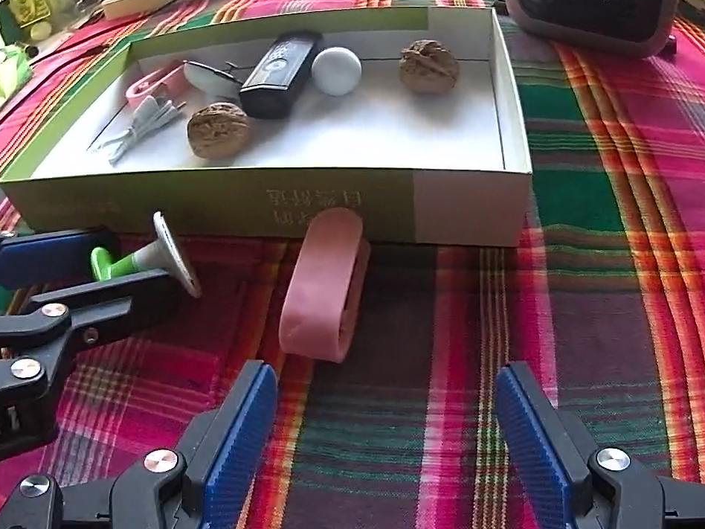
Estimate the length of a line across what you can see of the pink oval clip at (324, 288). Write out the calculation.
Physical size ~ 5.0 cm
Edges: (310, 359), (342, 207)
Size in pixels = sqrt((342 - 310)**2 + (359 - 207)**2) = 155 px
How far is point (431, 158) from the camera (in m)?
0.193
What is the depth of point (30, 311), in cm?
9.7
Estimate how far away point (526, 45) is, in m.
0.264
